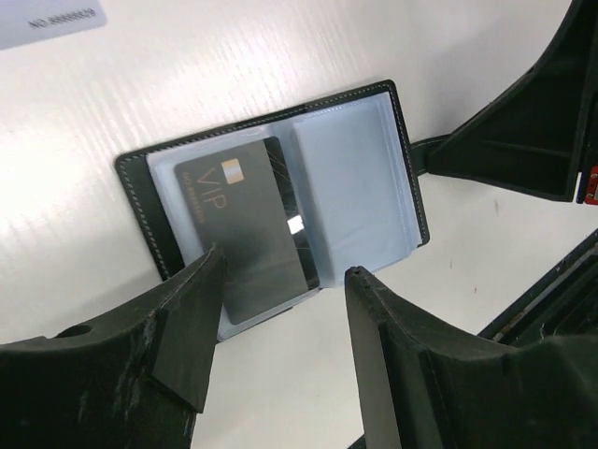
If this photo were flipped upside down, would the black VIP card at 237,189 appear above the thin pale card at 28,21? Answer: Yes.
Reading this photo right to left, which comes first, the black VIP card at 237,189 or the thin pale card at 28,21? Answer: The black VIP card.
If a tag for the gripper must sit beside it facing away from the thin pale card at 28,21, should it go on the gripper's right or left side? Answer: Right.
